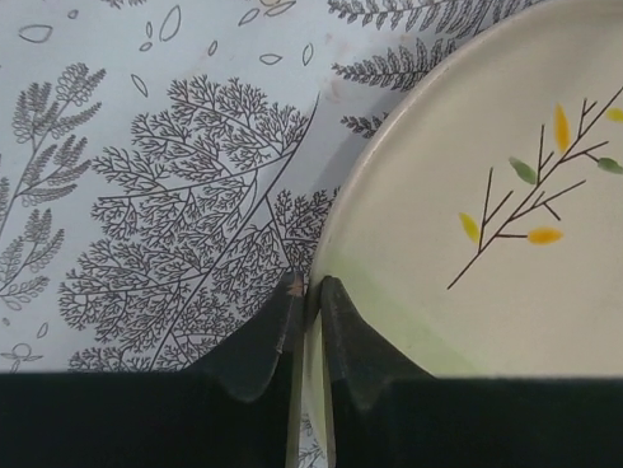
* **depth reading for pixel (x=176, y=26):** 152 mm
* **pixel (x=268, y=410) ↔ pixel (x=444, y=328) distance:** 123 mm
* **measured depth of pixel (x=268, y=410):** 70 mm
